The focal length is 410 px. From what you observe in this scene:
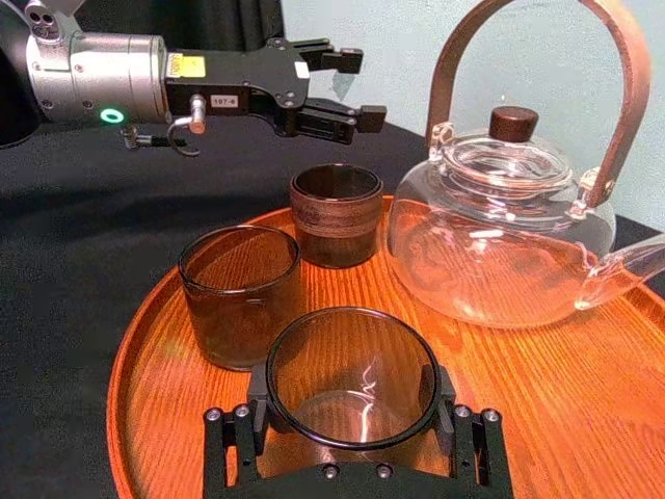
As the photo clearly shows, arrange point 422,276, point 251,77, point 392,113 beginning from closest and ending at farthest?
1. point 422,276
2. point 251,77
3. point 392,113

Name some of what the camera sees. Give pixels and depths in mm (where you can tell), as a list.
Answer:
- tray (582, 399): 217 mm
- glass (351, 376)

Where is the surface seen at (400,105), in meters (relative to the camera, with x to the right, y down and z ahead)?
(0.104, -0.238, 0.646)

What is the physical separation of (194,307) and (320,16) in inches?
28.66

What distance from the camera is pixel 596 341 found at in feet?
0.822

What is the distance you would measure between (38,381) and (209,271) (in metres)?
0.115

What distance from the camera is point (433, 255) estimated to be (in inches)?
10.03

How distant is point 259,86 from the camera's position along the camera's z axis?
28.8 cm

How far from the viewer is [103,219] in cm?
40.1

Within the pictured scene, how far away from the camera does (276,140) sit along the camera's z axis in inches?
23.55

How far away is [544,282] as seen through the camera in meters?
0.235

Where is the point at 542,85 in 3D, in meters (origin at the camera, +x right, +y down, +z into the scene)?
(0.226, -0.185, 0.440)

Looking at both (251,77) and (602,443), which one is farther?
(251,77)

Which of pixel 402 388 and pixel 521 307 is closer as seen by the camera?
pixel 402 388

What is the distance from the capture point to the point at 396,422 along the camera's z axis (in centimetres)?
18.5

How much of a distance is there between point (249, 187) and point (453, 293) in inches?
11.29

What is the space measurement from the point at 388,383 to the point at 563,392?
0.107 meters

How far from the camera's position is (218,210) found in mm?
416
